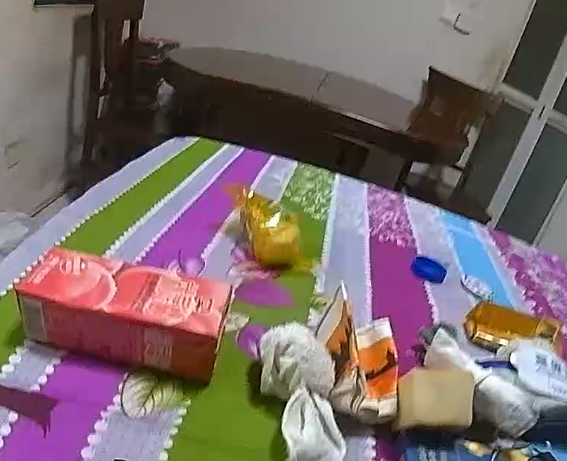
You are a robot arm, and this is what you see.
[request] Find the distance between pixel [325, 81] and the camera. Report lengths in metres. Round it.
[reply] The distance between the camera and pixel [325, 81] comes out to 1.8 m.
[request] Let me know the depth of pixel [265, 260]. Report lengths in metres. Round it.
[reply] Pixel [265, 260] lies at roughly 0.4 m from the camera.
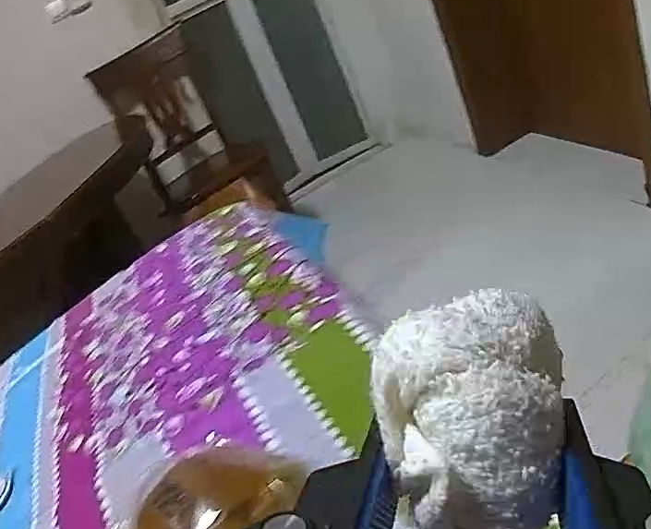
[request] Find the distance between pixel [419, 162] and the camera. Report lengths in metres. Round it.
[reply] The distance between the camera and pixel [419, 162] comes out to 2.5 m.
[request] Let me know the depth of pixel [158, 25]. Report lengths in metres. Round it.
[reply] Pixel [158, 25] lies at roughly 2.2 m from the camera.
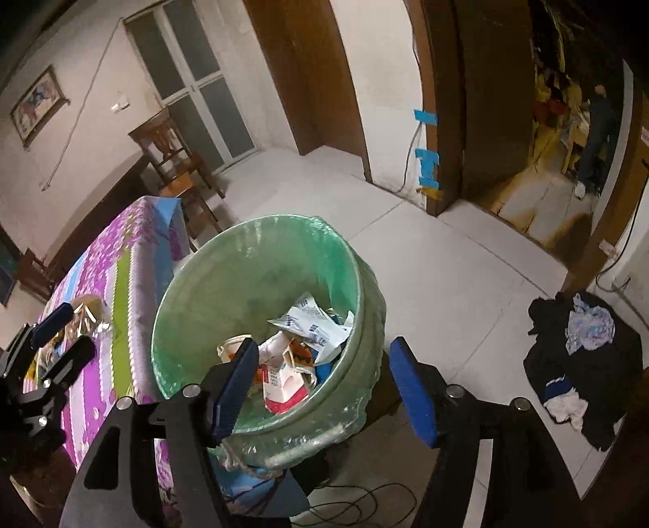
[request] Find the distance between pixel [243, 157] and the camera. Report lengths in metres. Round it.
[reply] The distance between the camera and pixel [243, 157] comes out to 2.4 m.
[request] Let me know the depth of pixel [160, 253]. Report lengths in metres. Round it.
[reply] Pixel [160, 253] lies at roughly 0.5 m from the camera.
